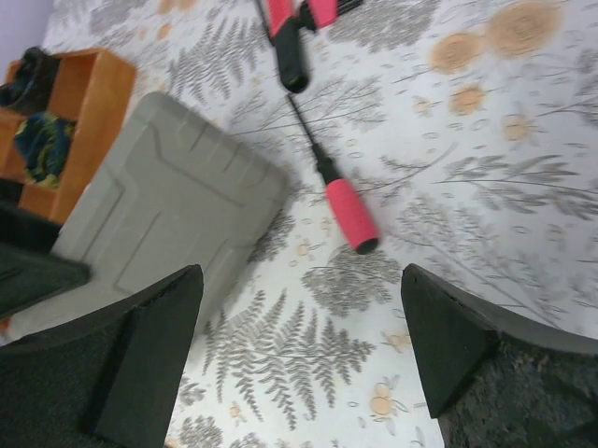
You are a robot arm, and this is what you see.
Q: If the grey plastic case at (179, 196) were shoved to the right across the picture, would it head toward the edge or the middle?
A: the middle
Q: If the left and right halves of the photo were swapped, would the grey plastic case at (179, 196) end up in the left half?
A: no
